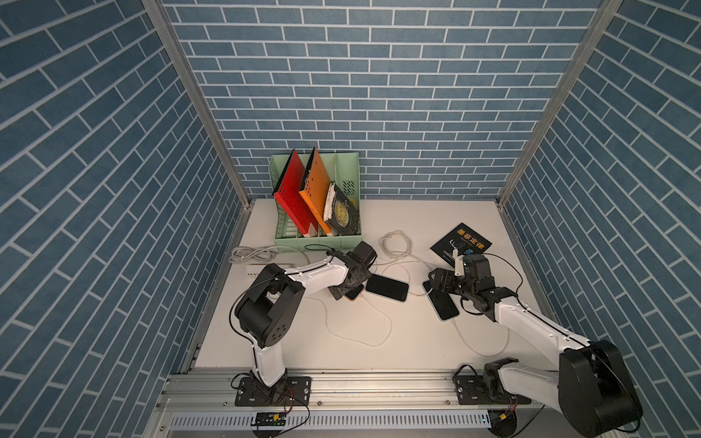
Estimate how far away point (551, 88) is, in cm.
89.2
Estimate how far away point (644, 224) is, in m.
0.638
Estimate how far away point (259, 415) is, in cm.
72.7
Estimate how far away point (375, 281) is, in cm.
96.4
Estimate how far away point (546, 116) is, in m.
0.932
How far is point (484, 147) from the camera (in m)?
1.060
